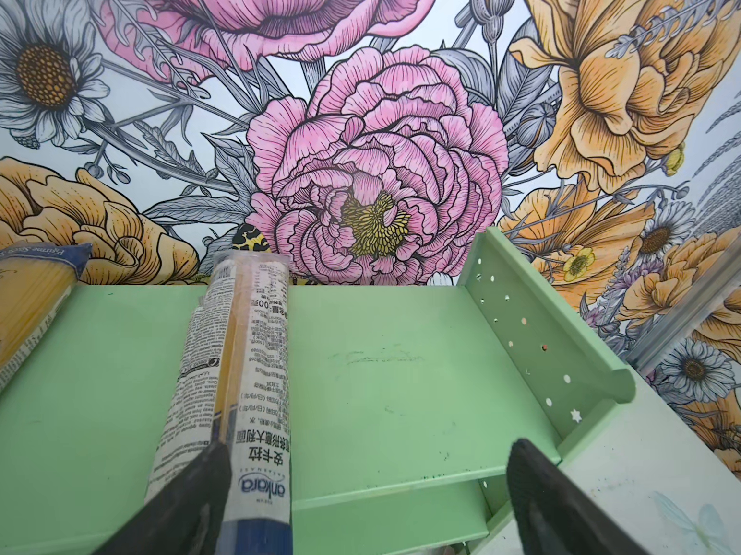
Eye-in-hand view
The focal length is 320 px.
Relative to the hand, does the Ankara spaghetti pack seen at <241, 379> fall on the left or right? Answer skip if you can't see it.
left

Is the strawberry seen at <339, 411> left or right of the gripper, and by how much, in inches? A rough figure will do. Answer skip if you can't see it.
skip

